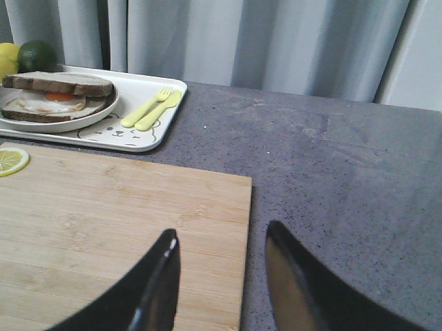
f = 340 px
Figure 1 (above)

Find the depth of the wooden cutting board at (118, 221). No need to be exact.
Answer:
35 cm
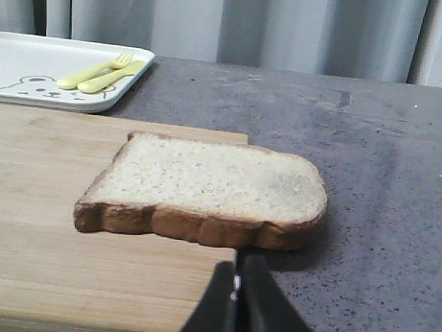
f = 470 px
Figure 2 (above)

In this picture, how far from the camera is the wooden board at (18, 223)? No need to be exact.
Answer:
26 cm
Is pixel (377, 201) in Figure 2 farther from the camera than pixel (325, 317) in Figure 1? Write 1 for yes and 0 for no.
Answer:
1
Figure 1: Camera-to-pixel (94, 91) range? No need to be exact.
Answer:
53 cm
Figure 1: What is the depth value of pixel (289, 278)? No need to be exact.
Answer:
8 cm
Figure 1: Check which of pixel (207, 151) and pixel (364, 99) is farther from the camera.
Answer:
Pixel (364, 99)
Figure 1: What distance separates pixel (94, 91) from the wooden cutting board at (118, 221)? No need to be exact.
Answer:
26 cm
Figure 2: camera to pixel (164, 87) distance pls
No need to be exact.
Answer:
58 cm
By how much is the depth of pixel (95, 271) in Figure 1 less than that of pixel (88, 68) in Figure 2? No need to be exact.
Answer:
27 cm
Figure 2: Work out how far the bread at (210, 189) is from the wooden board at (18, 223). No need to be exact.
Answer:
11 cm
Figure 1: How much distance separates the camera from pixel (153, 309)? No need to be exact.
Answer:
7 cm
